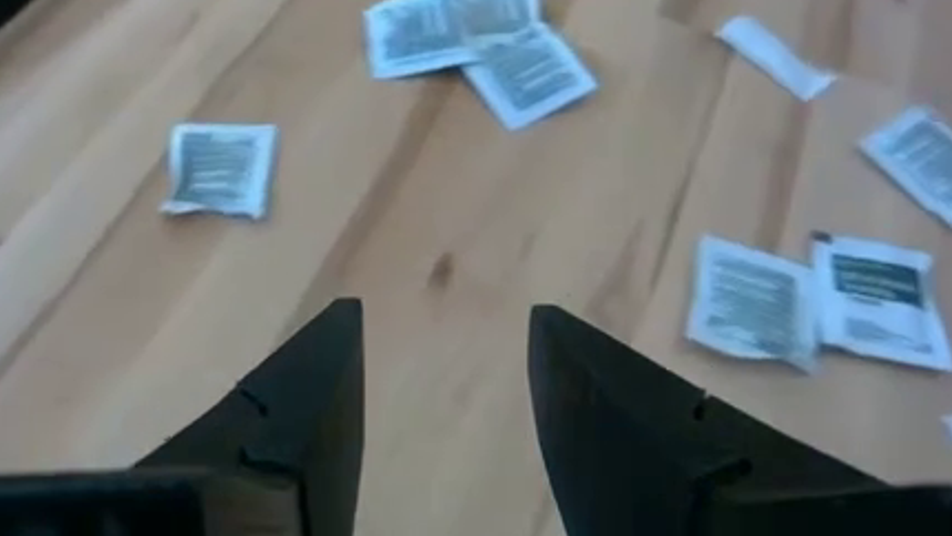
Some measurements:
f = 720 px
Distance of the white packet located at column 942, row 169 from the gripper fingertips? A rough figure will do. 34 centimeters
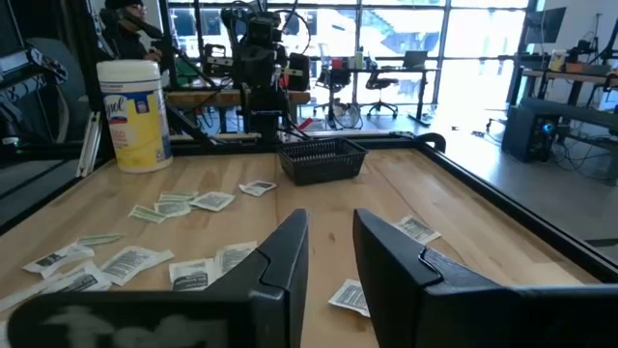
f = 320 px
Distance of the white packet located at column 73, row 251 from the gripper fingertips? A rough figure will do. 42 centimeters
